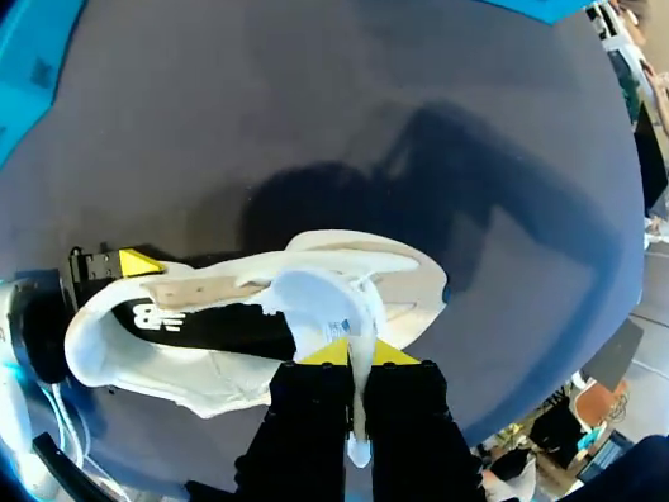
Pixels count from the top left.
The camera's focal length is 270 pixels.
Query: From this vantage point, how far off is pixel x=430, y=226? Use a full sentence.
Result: The distance from the camera to pixel x=430, y=226 is 0.232 meters.
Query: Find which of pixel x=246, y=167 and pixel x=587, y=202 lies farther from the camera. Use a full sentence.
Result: Comparing pixel x=587, y=202 and pixel x=246, y=167, the more distant object is pixel x=587, y=202.
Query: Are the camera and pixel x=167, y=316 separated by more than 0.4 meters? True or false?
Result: false
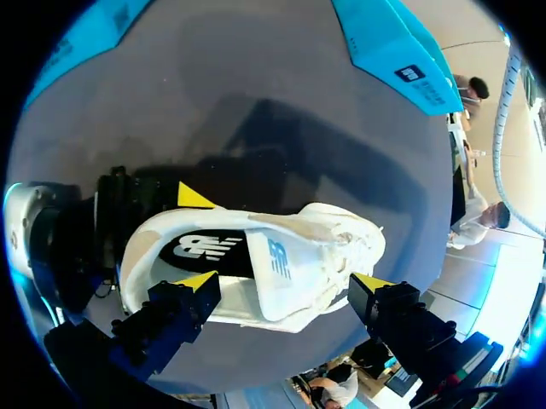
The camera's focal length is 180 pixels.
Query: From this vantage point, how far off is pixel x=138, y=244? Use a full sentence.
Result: The distance from the camera to pixel x=138, y=244 is 0.078 meters.
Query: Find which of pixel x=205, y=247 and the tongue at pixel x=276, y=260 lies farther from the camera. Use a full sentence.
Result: Comparing the tongue at pixel x=276, y=260 and pixel x=205, y=247, the more distant object is pixel x=205, y=247.
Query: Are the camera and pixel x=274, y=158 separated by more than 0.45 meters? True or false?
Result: false
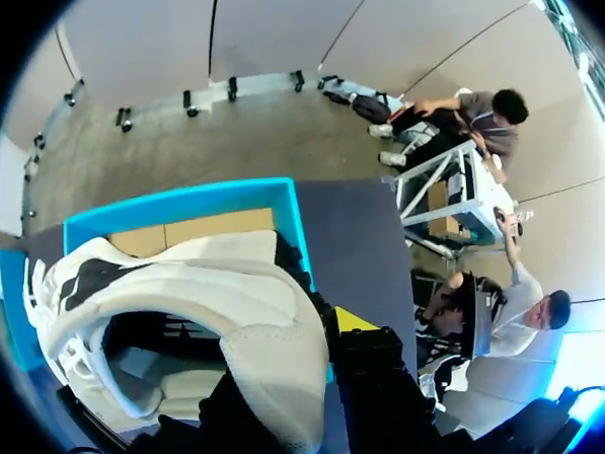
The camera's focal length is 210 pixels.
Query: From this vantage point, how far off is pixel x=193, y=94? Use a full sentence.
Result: The distance from the camera to pixel x=193, y=94 is 1.145 meters.
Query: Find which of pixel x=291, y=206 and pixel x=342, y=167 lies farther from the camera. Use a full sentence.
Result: Comparing pixel x=342, y=167 and pixel x=291, y=206, the more distant object is pixel x=342, y=167.
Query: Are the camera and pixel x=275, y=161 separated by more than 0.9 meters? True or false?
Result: true
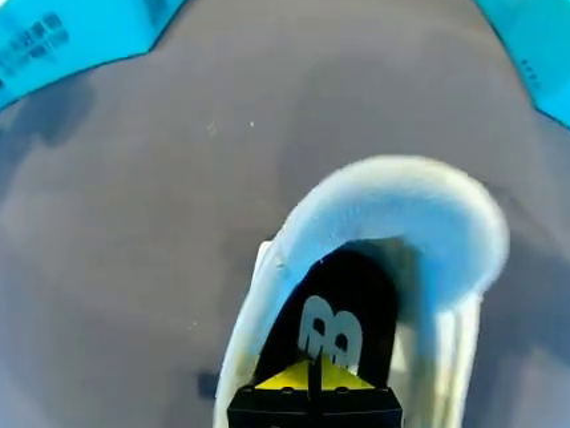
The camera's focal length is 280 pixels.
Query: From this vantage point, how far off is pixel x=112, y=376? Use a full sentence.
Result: The distance from the camera to pixel x=112, y=376 is 0.136 meters.
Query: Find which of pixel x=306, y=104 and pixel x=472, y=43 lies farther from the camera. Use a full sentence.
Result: Comparing pixel x=472, y=43 and pixel x=306, y=104, the more distant object is pixel x=472, y=43.
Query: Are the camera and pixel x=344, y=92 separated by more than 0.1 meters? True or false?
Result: true
